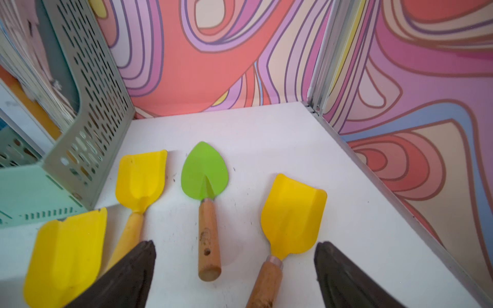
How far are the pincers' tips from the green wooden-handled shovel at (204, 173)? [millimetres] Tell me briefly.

Something like 192 millimeters.

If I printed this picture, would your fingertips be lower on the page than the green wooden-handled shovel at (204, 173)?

Yes.

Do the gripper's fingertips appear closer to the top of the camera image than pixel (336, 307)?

Yes.

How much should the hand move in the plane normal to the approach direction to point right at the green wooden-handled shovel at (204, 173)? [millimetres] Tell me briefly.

Go 56 millimeters to the left and 62 millimeters down.

